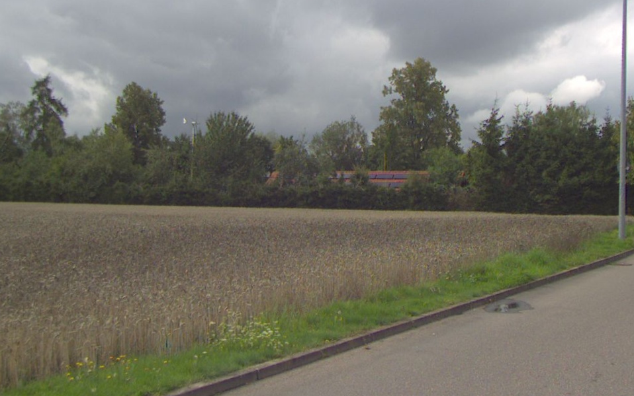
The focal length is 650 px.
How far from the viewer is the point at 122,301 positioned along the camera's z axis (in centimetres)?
751

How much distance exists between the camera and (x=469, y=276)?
1148 cm

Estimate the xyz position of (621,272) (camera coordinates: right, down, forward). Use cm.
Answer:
(655, 153, 1435)

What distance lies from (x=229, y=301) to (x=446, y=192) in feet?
161

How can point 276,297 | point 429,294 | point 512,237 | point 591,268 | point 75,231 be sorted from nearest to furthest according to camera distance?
point 276,297
point 429,294
point 75,231
point 591,268
point 512,237

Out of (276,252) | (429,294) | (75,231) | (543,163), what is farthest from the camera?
(543,163)

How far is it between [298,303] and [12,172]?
79504 millimetres

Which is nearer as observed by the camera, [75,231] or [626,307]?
[626,307]

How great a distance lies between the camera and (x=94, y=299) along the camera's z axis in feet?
24.9

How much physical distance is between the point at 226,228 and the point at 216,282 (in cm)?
707

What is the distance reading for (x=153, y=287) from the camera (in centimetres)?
847

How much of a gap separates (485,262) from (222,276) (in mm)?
5667

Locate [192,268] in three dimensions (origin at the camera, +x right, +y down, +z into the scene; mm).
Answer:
(-2018, 1103, 10485)

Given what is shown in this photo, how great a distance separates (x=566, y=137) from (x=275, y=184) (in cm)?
2563

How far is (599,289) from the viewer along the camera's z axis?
11410mm

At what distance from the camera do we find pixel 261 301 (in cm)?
848

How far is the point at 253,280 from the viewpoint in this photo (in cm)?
859

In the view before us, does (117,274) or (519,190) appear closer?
(117,274)

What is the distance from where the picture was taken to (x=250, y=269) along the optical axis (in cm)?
1016

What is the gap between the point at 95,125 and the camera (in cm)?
7442

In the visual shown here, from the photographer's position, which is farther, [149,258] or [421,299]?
[149,258]

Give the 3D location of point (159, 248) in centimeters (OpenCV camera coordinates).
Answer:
(-281, 87, 1147)

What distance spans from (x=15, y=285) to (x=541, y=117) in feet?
166
